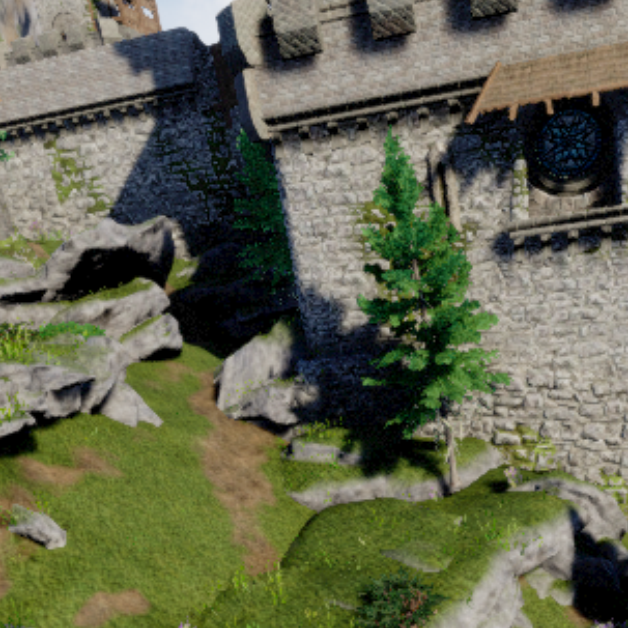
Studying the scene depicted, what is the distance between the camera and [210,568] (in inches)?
675

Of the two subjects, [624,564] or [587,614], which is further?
[624,564]

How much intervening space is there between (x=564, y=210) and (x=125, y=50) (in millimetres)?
26575

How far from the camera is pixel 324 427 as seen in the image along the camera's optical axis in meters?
22.4

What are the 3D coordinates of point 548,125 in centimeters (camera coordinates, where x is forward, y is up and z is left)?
(2236, 593, -771)

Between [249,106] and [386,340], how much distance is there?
29.2ft

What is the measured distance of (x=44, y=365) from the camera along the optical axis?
19.3 m

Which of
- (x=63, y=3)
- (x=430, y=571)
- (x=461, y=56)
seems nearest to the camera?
(x=430, y=571)

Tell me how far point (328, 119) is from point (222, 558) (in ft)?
47.2

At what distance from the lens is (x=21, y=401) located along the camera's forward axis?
722 inches

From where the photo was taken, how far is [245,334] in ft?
113

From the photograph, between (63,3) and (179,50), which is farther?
(63,3)

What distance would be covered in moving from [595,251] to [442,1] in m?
8.91

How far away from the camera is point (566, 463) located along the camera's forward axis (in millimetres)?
21945

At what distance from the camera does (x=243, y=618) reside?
613 inches

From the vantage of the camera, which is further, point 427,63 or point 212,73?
point 212,73

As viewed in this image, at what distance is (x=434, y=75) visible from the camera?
2207 cm

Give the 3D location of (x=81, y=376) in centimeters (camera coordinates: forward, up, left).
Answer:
(2006, -198, 664)

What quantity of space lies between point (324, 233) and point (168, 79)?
18.8 meters

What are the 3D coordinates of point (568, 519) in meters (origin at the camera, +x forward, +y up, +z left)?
(17.81, -5.93, -7.39)

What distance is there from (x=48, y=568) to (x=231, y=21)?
17.3 meters

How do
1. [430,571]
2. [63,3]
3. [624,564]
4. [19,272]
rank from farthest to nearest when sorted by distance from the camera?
[63,3]
[19,272]
[624,564]
[430,571]

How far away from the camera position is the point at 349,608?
50.3ft
